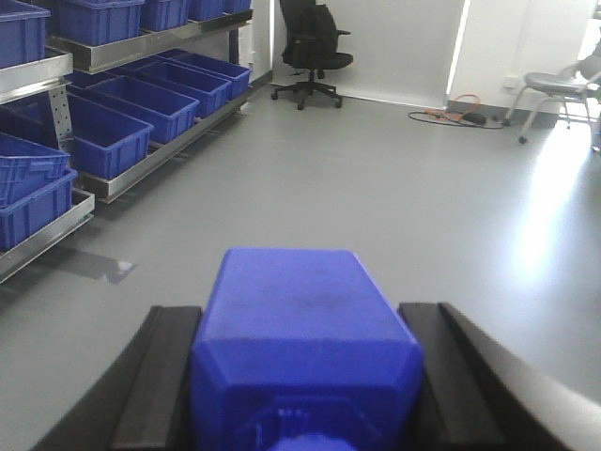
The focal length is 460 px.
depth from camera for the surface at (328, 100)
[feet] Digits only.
13.5
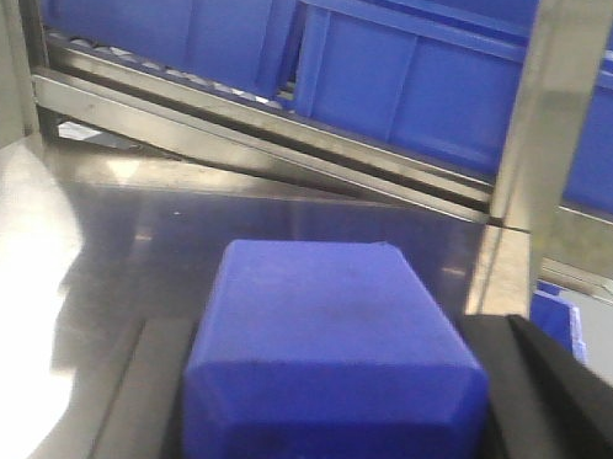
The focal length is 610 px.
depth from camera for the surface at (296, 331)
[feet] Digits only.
0.3
